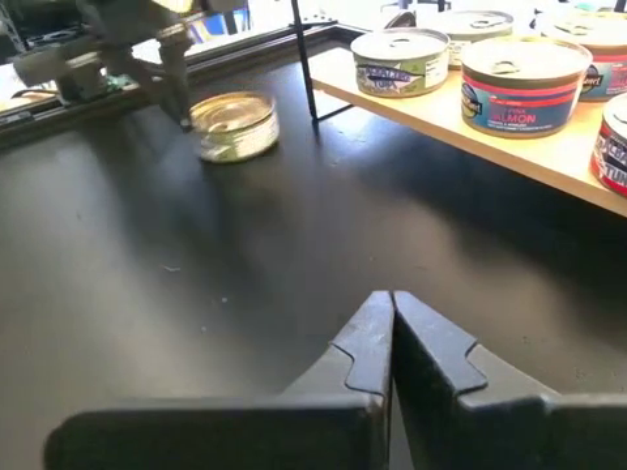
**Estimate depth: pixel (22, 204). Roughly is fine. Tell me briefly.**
Pixel (22, 204) appears at a camera distance of 394 mm.

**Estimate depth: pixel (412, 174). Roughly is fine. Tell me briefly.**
Pixel (412, 174) appears at a camera distance of 342 mm.

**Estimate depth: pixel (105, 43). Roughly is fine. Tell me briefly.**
Pixel (105, 43) appears at a camera distance of 333 mm.

